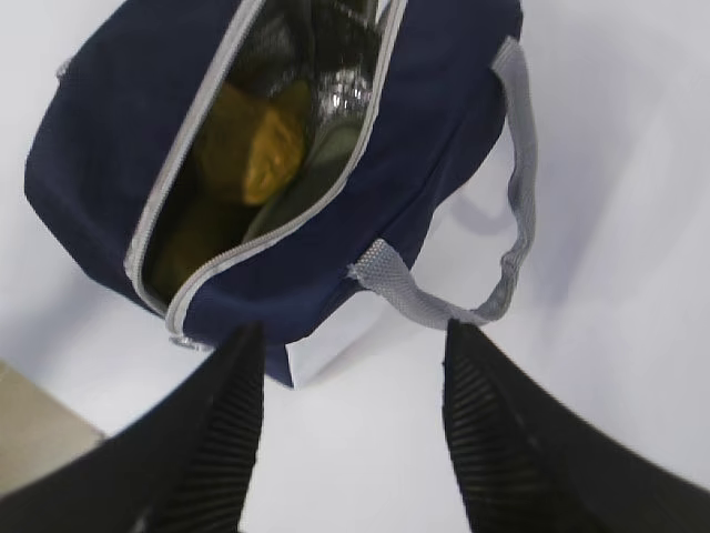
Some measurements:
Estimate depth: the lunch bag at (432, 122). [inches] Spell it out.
Nine inches

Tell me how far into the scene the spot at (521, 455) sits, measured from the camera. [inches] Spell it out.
Three inches

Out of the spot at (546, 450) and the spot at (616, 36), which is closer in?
The spot at (546, 450)

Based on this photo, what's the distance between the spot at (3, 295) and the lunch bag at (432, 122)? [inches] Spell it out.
Fifteen inches

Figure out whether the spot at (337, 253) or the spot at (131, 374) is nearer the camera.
The spot at (337, 253)

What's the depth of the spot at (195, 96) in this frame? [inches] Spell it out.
Nine inches

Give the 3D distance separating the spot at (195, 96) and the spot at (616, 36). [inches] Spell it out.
Sixteen inches

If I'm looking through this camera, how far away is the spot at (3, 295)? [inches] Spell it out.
Seventeen inches

